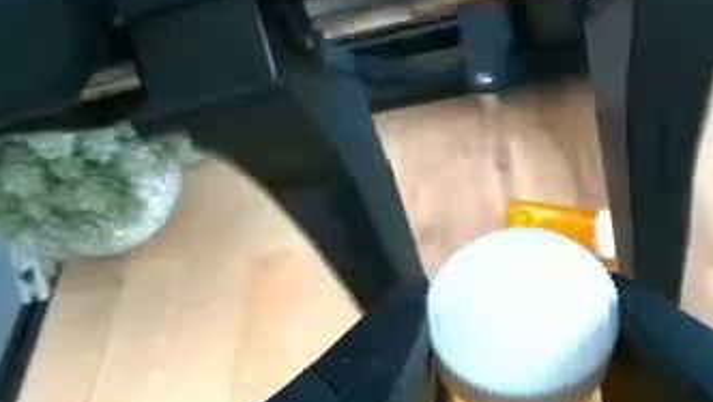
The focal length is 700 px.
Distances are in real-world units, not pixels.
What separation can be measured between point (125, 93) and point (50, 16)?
1.7 cm

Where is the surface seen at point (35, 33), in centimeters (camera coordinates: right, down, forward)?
(-5.3, -2.8, 12.3)

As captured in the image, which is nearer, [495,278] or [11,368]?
[495,278]

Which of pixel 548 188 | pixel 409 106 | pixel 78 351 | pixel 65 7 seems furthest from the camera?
pixel 409 106

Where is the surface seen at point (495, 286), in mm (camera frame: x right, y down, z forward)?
(19, 12, 92)

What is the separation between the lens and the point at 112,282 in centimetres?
48.1

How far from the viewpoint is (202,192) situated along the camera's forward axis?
507mm

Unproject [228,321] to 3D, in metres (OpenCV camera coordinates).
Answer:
(-0.074, 0.071, 0.430)

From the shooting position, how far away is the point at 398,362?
0.076m

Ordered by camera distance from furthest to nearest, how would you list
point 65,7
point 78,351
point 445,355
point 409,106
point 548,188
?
point 409,106 > point 78,351 > point 548,188 > point 65,7 > point 445,355

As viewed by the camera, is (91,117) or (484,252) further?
(91,117)

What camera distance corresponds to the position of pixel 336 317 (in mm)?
407

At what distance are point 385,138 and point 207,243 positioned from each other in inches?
5.42

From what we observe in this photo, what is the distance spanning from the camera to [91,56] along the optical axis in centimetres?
12.2

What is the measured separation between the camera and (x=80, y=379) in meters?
0.439

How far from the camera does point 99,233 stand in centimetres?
43.4

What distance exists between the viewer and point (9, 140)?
404 mm

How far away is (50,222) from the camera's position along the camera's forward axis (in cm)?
42.1

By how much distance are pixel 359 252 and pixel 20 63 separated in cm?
7.1

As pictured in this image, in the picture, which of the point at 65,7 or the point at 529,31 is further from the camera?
the point at 529,31

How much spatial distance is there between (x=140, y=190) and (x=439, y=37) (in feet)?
0.753

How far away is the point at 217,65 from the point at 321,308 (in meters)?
0.307
